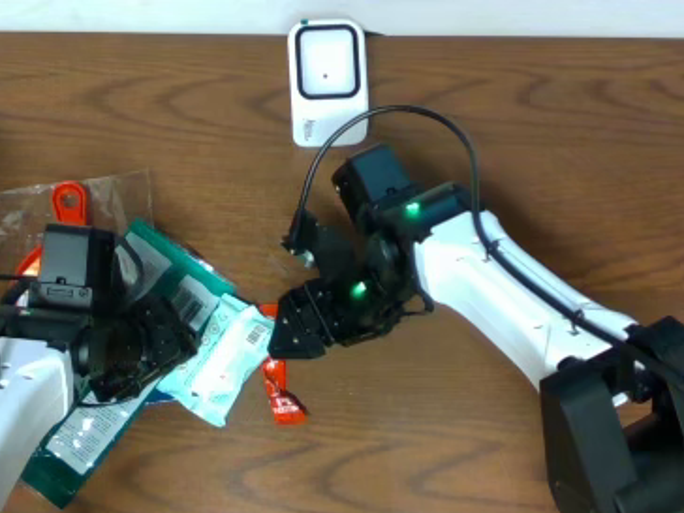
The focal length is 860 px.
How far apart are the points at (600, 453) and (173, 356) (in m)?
0.402
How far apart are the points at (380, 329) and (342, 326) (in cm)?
4.8
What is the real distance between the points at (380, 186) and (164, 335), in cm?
23.3
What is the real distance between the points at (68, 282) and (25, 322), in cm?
6.4
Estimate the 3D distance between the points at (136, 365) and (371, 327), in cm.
22.0
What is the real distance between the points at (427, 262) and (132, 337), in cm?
27.5
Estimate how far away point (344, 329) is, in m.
0.786
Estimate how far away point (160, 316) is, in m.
0.777
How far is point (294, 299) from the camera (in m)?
0.794
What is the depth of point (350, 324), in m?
0.793
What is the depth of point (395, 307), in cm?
77.0
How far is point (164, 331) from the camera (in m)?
0.776
